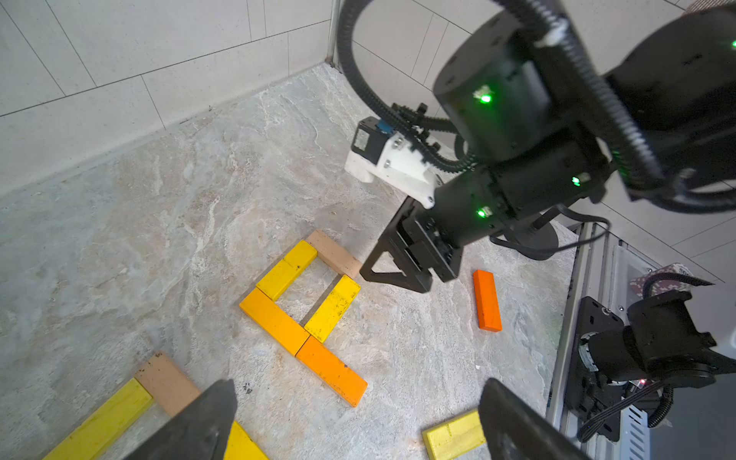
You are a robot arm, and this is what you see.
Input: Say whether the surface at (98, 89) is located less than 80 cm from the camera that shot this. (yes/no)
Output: Yes.
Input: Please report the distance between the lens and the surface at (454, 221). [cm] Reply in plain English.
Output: In camera coordinates, the surface at (454, 221) has a depth of 21.8 cm.
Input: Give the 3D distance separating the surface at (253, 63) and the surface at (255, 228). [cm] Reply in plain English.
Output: Measured point to point, the surface at (253, 63) and the surface at (255, 228) are 35.3 cm apart.
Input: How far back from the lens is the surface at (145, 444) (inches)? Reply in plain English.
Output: The depth of the surface at (145, 444) is 2.5 in.
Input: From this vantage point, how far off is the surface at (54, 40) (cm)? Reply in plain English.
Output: The z-distance from the camera to the surface at (54, 40) is 30.1 cm.
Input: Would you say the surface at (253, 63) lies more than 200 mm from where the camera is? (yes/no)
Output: Yes.
